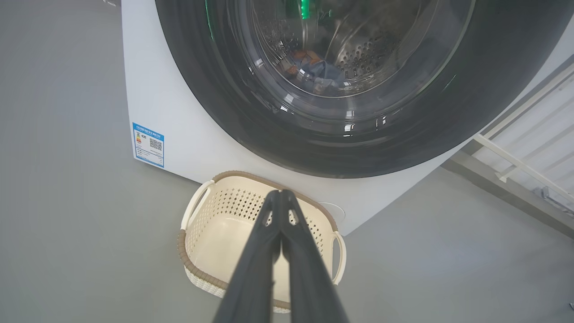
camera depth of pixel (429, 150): 13.1 in
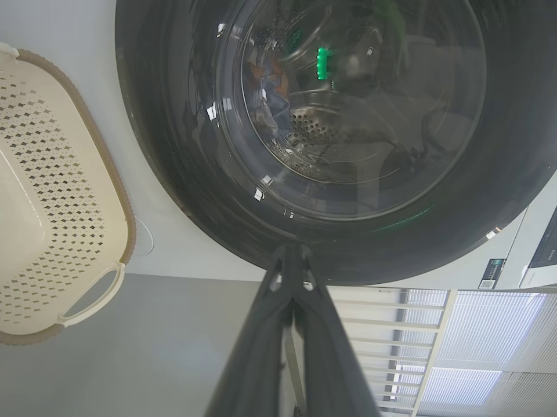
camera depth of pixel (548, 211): 13.1 in
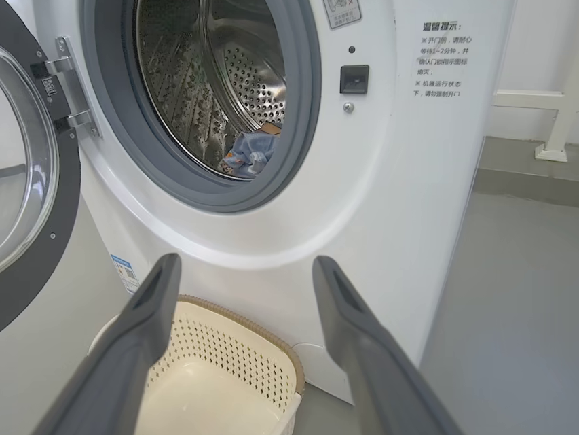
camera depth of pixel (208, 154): 20.9 in
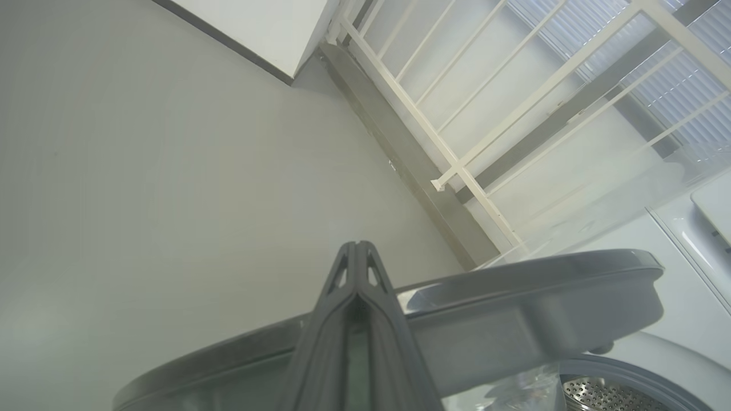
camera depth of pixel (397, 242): 40.8 in
